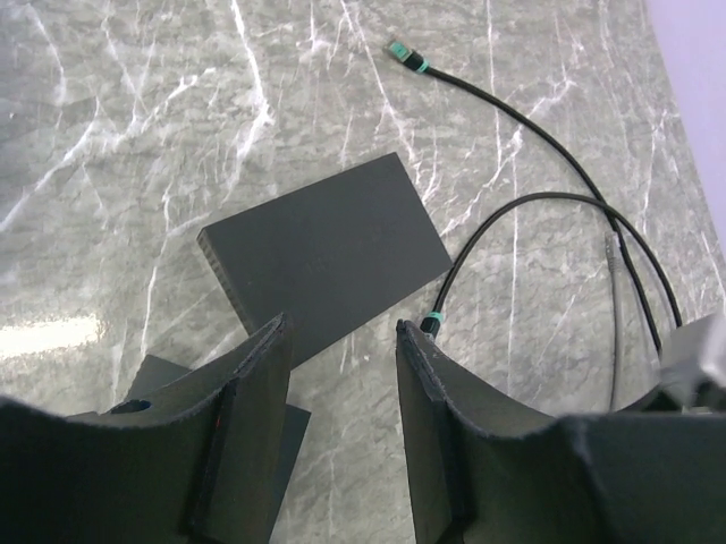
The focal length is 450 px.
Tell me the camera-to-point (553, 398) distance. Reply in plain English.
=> That's 40.0 cm.
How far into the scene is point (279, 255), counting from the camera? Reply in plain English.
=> Maybe 27.7 cm.
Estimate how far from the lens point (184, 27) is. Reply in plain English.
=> Roughly 30.4 cm from the viewpoint.
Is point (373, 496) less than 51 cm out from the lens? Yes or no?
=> Yes
